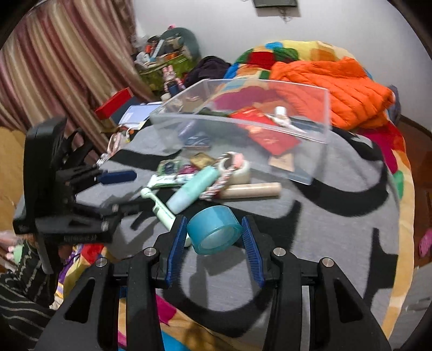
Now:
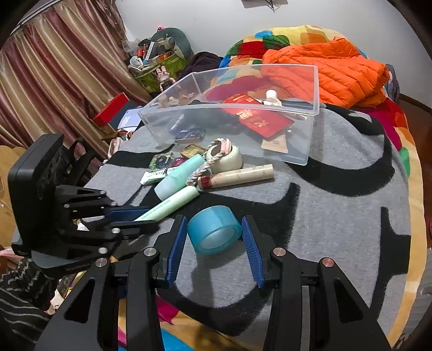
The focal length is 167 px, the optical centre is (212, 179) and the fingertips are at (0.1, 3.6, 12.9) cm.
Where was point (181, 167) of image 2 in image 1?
[194, 179]
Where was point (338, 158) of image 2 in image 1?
[339, 180]
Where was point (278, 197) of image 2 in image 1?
[282, 212]
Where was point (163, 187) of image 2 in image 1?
[178, 199]
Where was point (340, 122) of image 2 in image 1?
[344, 145]
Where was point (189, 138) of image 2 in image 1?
[198, 145]
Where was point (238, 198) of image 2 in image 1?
[244, 210]
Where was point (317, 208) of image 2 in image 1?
[317, 225]
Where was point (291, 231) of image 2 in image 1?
[292, 245]
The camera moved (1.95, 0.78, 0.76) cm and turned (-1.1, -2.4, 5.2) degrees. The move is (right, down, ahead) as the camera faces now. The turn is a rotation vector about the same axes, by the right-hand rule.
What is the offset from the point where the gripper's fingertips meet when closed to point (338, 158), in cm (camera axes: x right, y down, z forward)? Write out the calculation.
Same point in image 1: (339, 180)
Lens distortion: too large to triangulate
Estimated depth: about 15.6 cm
Right of the camera: about 15.1 cm
Down from the camera: about -2.5 cm
From the fingertips = (right, down, depth) - fingertips = (15.1, -2.5, 15.6) - (0.1, 3.6, 12.9) = (15.0, -6.1, 2.7) cm
Between the fingers? no
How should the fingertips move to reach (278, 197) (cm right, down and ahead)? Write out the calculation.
Same point in image 1: (282, 212)
Lens distortion: too large to triangulate
Estimated depth: about 15.6 cm
Right of the camera: about 6.5 cm
Down from the camera: about 1.8 cm
From the fingertips = (right, down, depth) - fingertips = (6.5, 1.8, 15.6) - (0.1, 3.6, 12.9) = (6.4, -1.8, 2.7) cm
Between the fingers? no
